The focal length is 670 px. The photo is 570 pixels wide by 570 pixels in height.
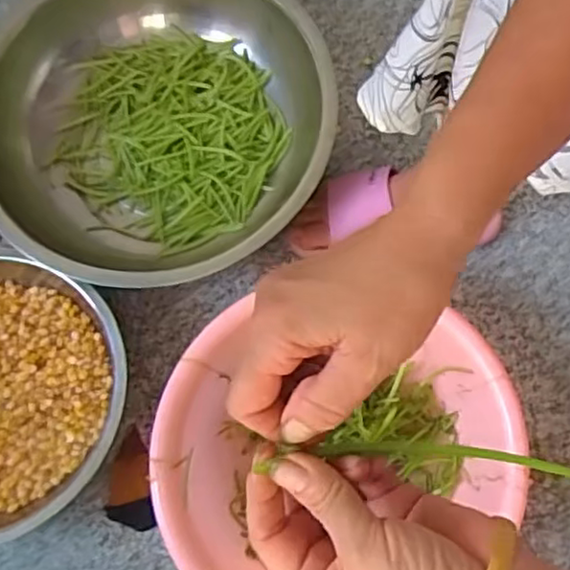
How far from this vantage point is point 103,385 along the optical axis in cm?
69.0

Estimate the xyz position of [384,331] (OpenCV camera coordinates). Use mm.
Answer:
(38, 18, 249)

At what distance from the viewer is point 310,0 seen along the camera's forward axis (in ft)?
2.693

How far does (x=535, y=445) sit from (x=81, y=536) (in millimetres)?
465

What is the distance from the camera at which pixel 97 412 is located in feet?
2.237

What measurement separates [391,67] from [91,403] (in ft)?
1.426

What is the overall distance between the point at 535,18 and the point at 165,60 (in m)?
0.619

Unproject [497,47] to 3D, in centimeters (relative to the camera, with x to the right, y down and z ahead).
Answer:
(8.6, -9.6, 26.2)

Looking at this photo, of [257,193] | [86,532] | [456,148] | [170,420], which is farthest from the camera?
[257,193]

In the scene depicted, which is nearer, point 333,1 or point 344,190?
point 344,190

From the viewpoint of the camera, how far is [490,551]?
0.829 ft

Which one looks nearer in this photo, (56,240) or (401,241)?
(401,241)

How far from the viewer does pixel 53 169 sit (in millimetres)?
780

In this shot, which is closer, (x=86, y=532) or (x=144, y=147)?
(x=86, y=532)

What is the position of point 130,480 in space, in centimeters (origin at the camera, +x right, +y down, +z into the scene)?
(-15.5, 19.8, 69.1)

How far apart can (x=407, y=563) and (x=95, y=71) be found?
70.2 centimetres

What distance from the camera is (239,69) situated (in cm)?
78.6

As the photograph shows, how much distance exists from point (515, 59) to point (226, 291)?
51.4 centimetres

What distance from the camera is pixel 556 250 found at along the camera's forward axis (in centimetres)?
71.7

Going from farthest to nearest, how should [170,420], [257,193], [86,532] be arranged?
[257,193]
[86,532]
[170,420]

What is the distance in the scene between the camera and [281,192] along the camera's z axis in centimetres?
75.1

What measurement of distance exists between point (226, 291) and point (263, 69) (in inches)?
10.38

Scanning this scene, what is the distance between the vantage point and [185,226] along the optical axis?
752mm
